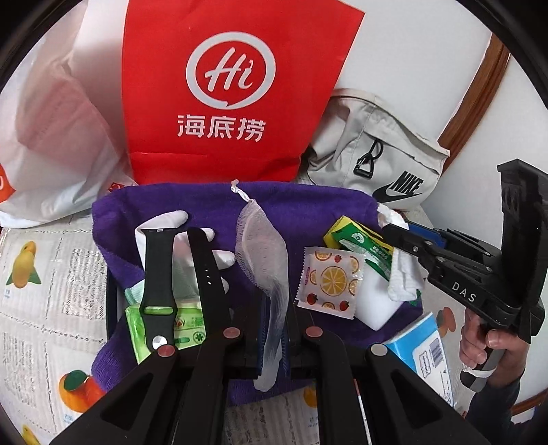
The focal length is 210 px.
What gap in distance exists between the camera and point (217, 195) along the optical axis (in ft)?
0.751

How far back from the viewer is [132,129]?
0.174m

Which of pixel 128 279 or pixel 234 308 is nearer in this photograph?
pixel 128 279

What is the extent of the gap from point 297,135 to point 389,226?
0.483ft

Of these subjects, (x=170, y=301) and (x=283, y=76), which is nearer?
(x=170, y=301)

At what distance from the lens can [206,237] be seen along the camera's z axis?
19.7 cm

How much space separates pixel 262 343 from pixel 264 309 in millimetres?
20

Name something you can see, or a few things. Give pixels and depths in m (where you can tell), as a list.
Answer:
- purple towel (301, 202): 0.278 m
- mesh pouch (265, 253)

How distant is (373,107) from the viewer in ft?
0.729

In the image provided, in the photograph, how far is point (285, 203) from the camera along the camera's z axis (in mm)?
271

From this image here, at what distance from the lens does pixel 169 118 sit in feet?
0.580

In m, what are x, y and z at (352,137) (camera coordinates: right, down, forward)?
(0.119, -0.145, 0.264)

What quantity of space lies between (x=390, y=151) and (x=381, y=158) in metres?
0.019

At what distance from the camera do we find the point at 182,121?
0.184 m

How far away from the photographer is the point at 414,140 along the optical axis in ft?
0.877

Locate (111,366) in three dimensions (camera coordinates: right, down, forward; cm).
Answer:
(-11.3, 9.1, 9.5)

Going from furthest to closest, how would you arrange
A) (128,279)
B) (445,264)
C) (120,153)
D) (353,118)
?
(353,118) → (120,153) → (128,279) → (445,264)

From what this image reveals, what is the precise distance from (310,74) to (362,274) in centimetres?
21.0
